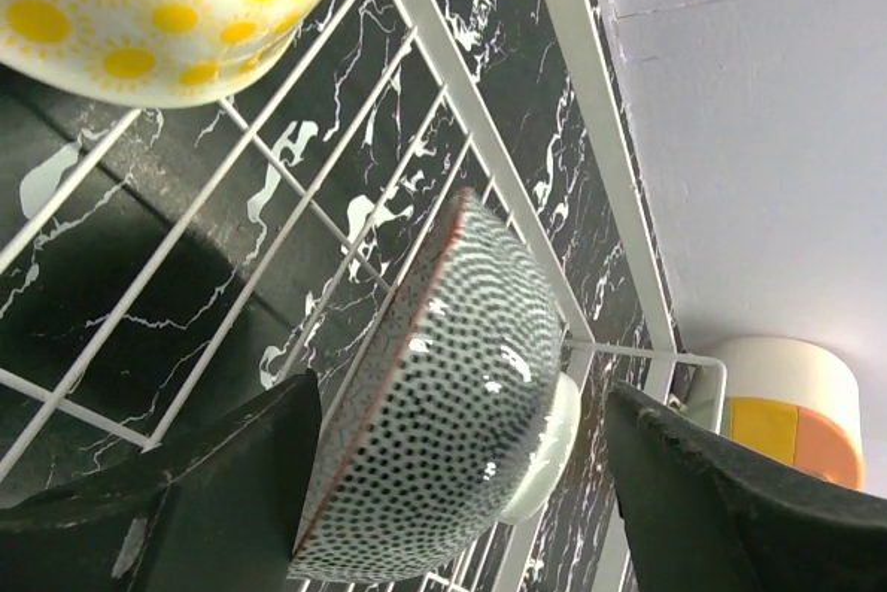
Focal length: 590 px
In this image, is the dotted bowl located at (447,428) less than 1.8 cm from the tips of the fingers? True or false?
false

